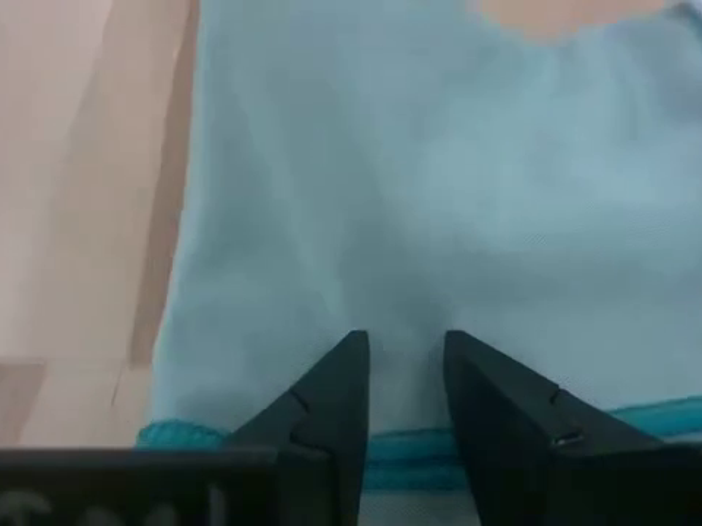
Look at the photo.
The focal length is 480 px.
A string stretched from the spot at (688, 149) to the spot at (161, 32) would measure one hundred eighty-one millimetres.
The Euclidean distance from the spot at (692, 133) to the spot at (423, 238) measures ninety-one millimetres.
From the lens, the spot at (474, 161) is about one hundred thirty-three millimetres away.
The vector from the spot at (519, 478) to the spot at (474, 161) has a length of ninety millimetres.
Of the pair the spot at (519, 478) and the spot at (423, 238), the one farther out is the spot at (423, 238).
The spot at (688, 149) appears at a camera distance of one hundred thirty-six millimetres.
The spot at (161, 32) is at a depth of one hundred seventy-six millimetres.
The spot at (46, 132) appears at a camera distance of one hundred fifty-six millimetres.
